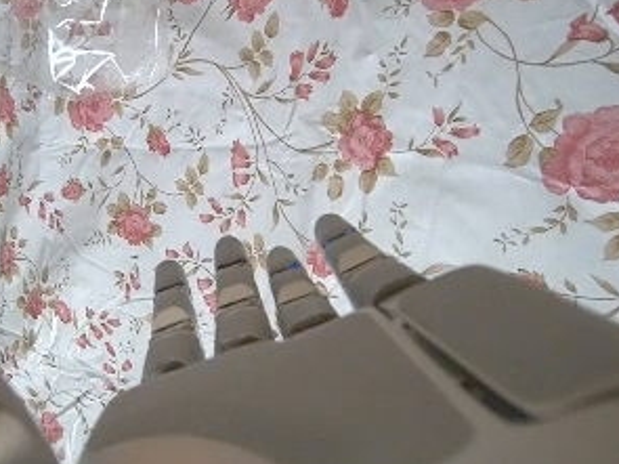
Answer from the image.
What distance is the point at (82,162) from the camera at? Roughly is fine. Don't use digits.
=> Sixty-five centimetres.
Need depth of the point at (594,223) from the camera. Roughly is fine. Don't use digits.
=> Fifty-three centimetres.
what is distance of the point at (332,200) to the camera
Roughly is fine. Don't use digits.
=> Fifty-seven centimetres.
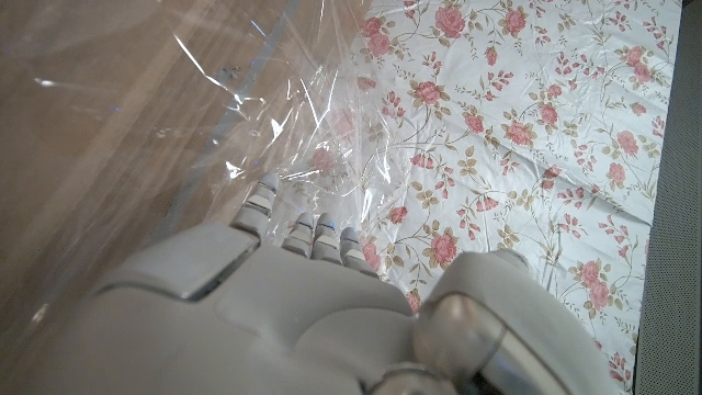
What distance is the point at (430,158) from the camera at? Roughly is fine. Don't use digits.
=> Fifty-five centimetres.
Need depth of the point at (312,61) from the camera. Roughly is fine. Don't use digits.
=> Thirty-six centimetres.
what is distance of the point at (637,190) to the camera
Roughly is fine. Don't use digits.
=> Sixty-one centimetres.
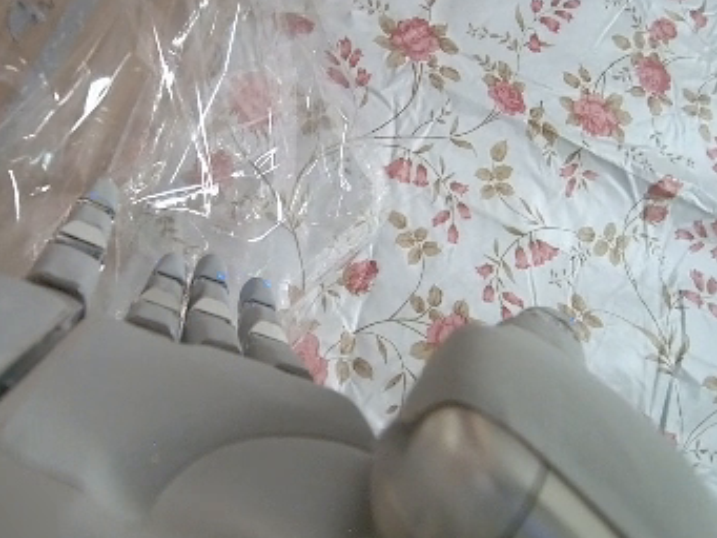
What distance is the point at (379,267) from the camera at? Roughly is fine. Don't use digits.
=> Fifty-four centimetres.
Need depth of the point at (543,76) from the camera. Roughly is fine. Don't use digits.
=> Sixty-two centimetres.
what is distance of the point at (240,47) to the camera
Roughly is fine. Don't use digits.
=> Fifty centimetres.
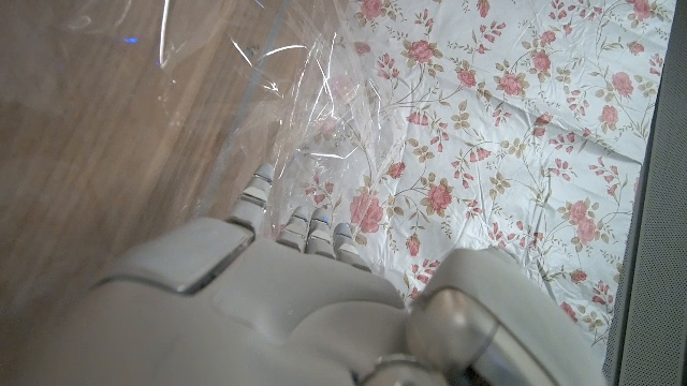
What distance is the point at (156,47) from the camera at? Roughly is fine. Don't use digits.
=> Fourteen centimetres.
Need depth of the point at (129,196) from the camera. Roughly is fine. Don't use digits.
=> Sixteen centimetres.
what is distance of the point at (78,33) to the camera
Roughly is fine. Don't use digits.
=> Ten centimetres.
